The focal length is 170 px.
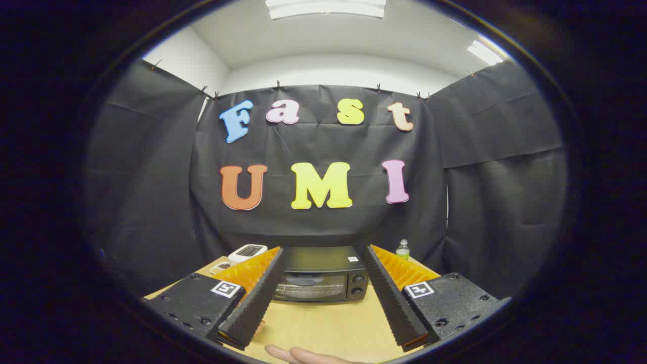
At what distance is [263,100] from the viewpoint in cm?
103.8

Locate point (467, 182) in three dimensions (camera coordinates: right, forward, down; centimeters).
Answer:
(88.9, 77.7, -4.5)

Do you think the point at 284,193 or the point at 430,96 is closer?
the point at 284,193

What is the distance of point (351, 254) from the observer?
53.9cm

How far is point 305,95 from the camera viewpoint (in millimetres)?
1078

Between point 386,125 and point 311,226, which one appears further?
point 386,125

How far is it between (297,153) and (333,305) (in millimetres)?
902

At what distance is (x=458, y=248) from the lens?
760 millimetres

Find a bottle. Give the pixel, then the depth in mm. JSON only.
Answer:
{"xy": [403, 248], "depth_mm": 578}

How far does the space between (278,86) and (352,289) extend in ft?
5.092

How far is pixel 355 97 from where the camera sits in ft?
3.663

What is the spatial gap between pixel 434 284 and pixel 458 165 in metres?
1.161

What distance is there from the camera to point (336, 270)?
0.411 m

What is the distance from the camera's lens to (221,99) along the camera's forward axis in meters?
1.008

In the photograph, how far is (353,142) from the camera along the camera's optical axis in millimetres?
1023

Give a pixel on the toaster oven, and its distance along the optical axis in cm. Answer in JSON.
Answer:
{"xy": [323, 275], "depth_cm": 40.1}

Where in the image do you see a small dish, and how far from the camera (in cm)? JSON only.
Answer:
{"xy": [221, 266], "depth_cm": 59.4}

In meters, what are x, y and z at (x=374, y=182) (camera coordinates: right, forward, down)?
(0.273, 0.948, -0.038)

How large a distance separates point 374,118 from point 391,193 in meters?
0.639

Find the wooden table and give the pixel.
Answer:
(328, 324)

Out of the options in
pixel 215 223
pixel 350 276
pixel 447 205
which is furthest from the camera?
pixel 447 205
